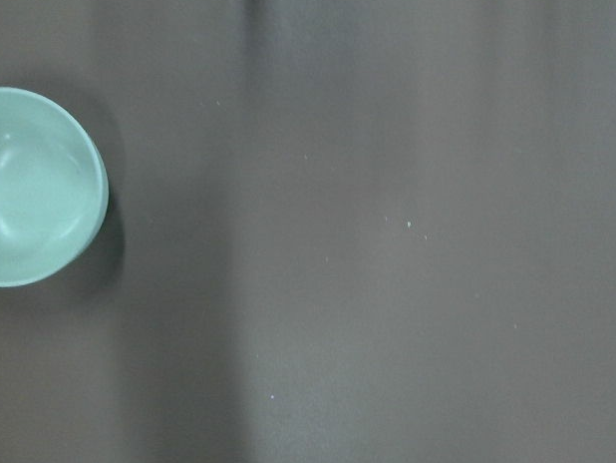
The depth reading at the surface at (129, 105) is 36.9 centimetres.
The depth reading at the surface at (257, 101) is 37.4 centimetres.
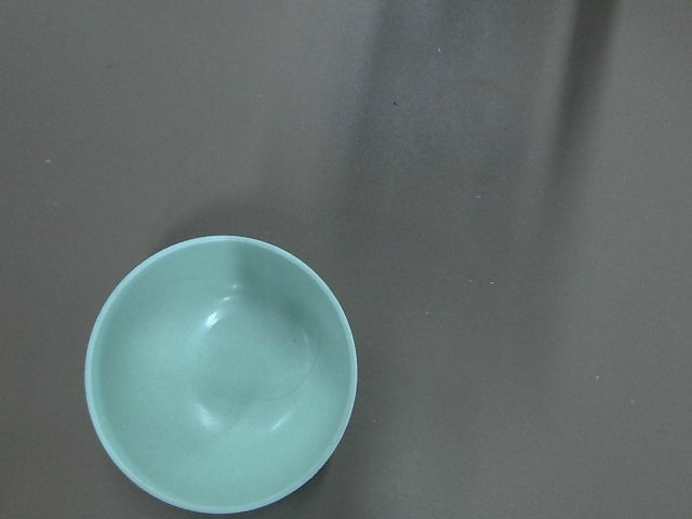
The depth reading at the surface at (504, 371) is 29.8 centimetres.
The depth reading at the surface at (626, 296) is 30.1 centimetres.
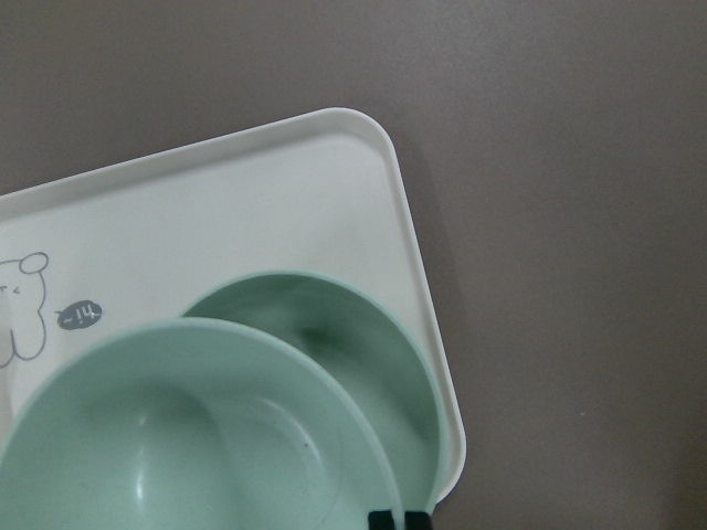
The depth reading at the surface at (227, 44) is 31.0 centimetres.
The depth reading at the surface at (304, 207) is 29.3 centimetres.
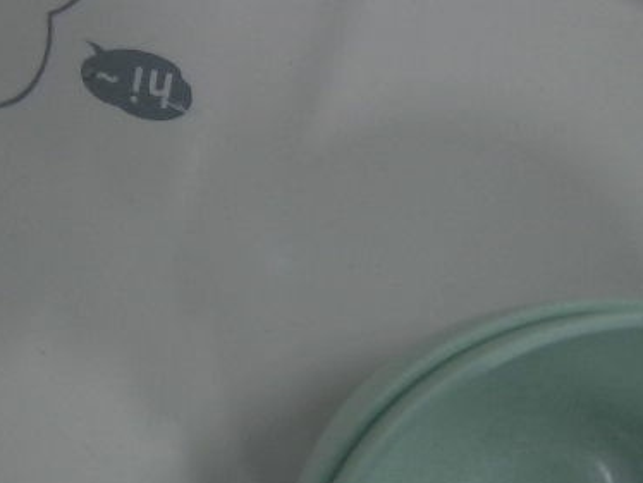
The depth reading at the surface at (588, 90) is 22.5 centimetres.
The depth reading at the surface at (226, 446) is 21.1 centimetres.
